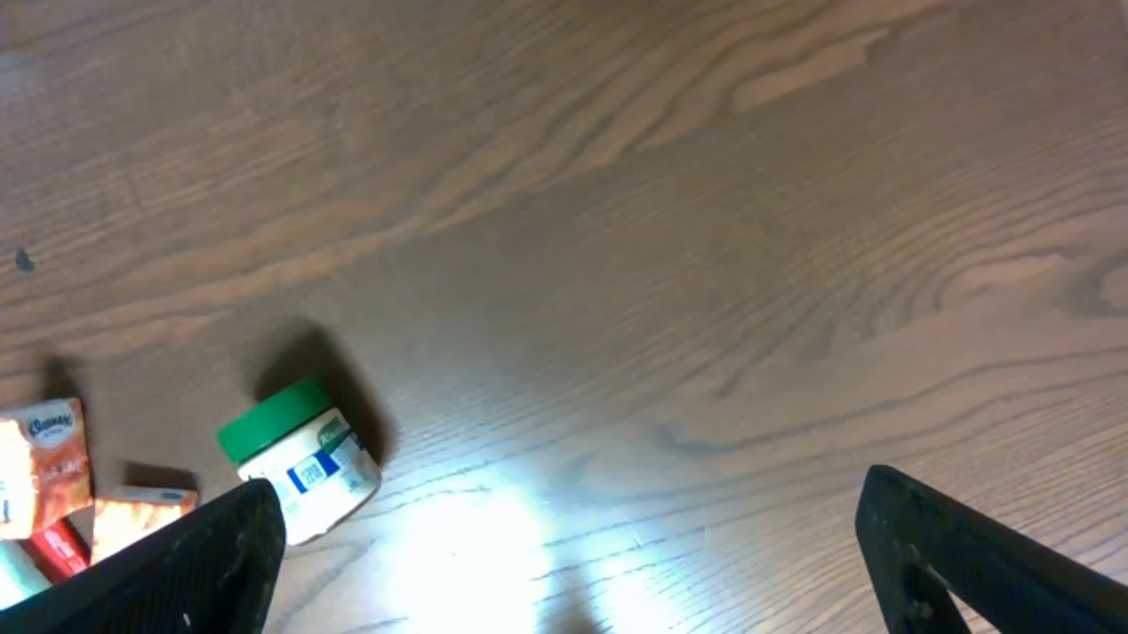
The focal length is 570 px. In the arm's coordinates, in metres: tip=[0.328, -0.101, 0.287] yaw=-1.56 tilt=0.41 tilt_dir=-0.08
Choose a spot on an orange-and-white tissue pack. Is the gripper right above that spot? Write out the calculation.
Orange-and-white tissue pack: at (44, 460)
Spot straight below the gripper: (544, 356)
Error right in the image ≈ -0.308 m
Error up in the image ≈ -0.063 m
Image right, in the arm's axes = (cos(yaw), sin(yaw)) = (cos(-1.56), sin(-1.56)) = (0.011, -1.000)
Image up, in the arm's axes = (-sin(yaw), cos(yaw)) = (1.000, 0.011)
Move = error right × image right + error up × image up = -0.308 × (0.011, -1.000) + (-0.063) × (1.000, 0.011) = (-0.066, 0.307) m
New position = tip + move = (0.328, -0.101) + (-0.066, 0.307) = (0.262, 0.206) m
Distance to move = √((-0.066)² + 0.307²) = 0.314 m
Lined up (within 0.02 m)? 0.314 ≥ 0.02, so no
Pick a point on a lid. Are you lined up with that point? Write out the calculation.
Lid: at (279, 414)
Spot straight below the gripper: (544, 356)
Error right in the image ≈ -0.155 m
Error up in the image ≈ -0.030 m
Image right, in the arm's axes = (cos(yaw), sin(yaw)) = (cos(-1.56), sin(-1.56)) = (0.011, -1.000)
Image up, in the arm's axes = (-sin(yaw), cos(yaw)) = (1.000, 0.011)
Move = error right × image right + error up × image up = -0.155 × (0.011, -1.000) + (-0.030) × (1.000, 0.011) = (-0.032, 0.155) m
New position = tip + move = (0.328, -0.101) + (-0.032, 0.155) = (0.296, 0.054) m
Distance to move = √((-0.032)² + 0.155²) = 0.158 m
Lined up (within 0.02 m)? 0.158 ≥ 0.02, so no
